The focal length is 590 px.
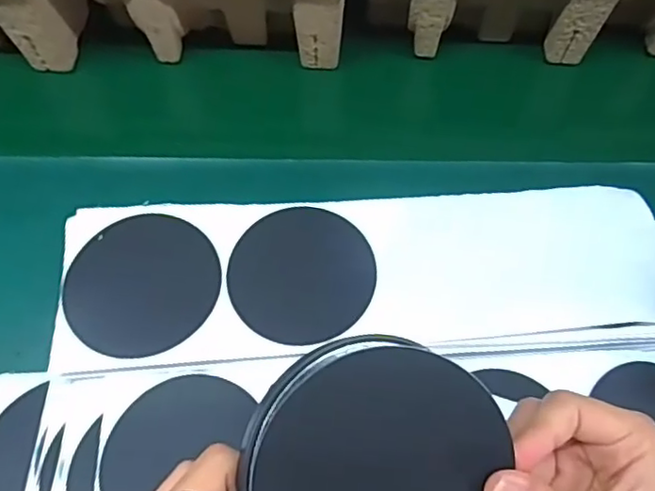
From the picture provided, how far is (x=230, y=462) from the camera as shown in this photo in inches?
8.58

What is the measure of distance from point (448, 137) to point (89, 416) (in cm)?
41.6

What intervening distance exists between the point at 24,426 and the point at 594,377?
35.8 cm

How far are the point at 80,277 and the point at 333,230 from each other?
0.163m

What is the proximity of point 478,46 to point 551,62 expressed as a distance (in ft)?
0.231

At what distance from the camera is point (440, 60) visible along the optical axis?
0.572 meters

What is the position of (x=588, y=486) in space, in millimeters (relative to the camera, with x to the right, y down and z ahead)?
(116, 106, 254)

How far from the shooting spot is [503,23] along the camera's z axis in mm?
535

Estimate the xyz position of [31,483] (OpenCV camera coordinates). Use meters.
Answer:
(-0.171, 0.139, 0.376)

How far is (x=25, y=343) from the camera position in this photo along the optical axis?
42.6 centimetres

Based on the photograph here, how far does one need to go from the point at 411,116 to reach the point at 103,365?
14.85 inches

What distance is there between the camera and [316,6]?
18.34 inches

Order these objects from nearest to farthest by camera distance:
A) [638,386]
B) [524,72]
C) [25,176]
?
[638,386]
[25,176]
[524,72]

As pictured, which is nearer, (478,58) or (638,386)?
(638,386)

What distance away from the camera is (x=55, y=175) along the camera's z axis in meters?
0.480

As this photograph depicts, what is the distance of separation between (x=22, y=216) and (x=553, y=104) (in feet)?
1.563

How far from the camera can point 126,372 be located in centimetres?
37.9

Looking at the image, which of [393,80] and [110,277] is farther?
[393,80]

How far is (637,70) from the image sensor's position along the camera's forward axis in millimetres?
560

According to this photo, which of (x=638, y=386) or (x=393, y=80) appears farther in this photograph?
(x=393, y=80)

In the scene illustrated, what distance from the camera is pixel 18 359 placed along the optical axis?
0.419 m

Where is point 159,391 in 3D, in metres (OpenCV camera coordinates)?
(-0.099, 0.087, 0.374)

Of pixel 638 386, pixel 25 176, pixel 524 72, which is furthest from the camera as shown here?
pixel 524 72
